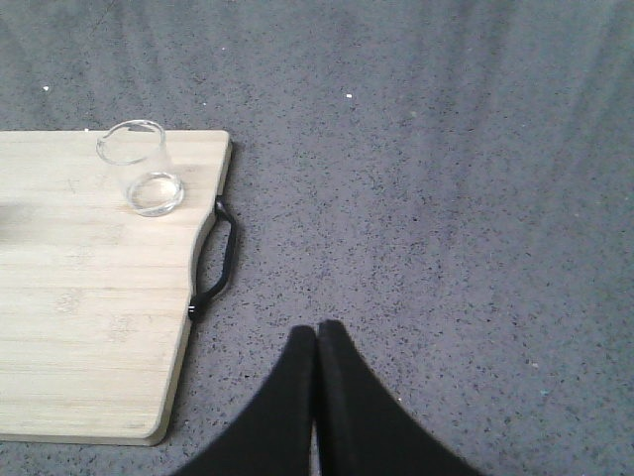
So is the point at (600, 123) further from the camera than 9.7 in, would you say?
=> Yes
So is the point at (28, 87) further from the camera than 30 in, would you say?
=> No
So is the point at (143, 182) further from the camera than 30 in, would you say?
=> No
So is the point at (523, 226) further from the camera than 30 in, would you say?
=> No
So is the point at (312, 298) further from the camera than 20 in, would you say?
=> No
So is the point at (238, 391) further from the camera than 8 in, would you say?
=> Yes
